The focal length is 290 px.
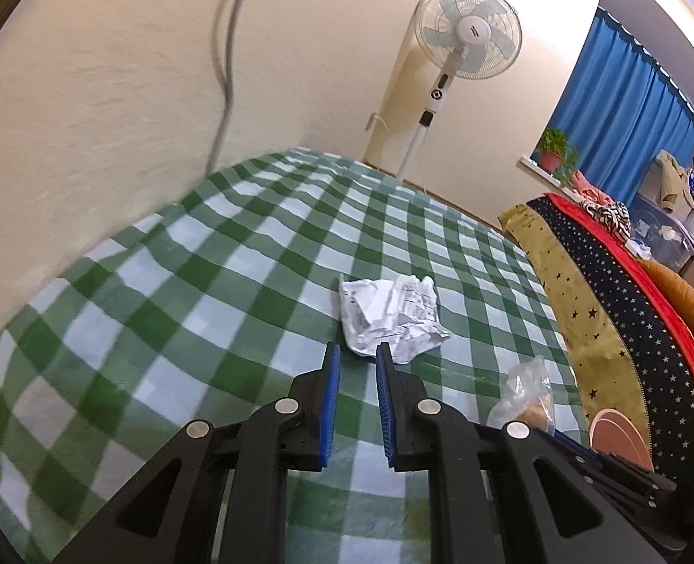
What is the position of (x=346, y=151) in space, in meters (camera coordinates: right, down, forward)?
(-0.004, -0.463, 0.969)

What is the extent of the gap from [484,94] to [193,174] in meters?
1.406

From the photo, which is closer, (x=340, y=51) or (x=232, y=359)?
(x=232, y=359)

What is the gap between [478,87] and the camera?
1.068m

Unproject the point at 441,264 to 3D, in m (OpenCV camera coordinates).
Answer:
(0.113, -0.020, 0.335)

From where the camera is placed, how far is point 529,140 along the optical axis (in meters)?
1.156

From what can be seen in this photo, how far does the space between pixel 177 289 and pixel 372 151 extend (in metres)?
1.437

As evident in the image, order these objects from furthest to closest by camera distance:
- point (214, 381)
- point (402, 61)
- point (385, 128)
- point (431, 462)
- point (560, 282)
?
1. point (385, 128)
2. point (402, 61)
3. point (560, 282)
4. point (214, 381)
5. point (431, 462)

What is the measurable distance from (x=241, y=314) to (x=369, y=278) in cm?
12.3

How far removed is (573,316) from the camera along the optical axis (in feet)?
1.728

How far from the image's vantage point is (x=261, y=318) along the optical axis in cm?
18.6

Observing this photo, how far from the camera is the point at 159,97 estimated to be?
159 mm

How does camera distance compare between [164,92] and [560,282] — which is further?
[560,282]

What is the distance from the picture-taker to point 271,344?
0.175 meters

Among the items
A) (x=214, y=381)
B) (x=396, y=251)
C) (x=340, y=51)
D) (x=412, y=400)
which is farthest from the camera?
(x=340, y=51)

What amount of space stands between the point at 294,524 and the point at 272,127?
0.448 metres

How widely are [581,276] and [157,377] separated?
0.803 metres

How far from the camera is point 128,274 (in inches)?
5.89

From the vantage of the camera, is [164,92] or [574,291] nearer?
[164,92]

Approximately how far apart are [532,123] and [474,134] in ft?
1.106

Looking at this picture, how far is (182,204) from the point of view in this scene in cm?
21.4

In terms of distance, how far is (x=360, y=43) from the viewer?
0.487 metres

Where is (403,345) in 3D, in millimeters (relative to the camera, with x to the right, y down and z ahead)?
(38, 44, 194)
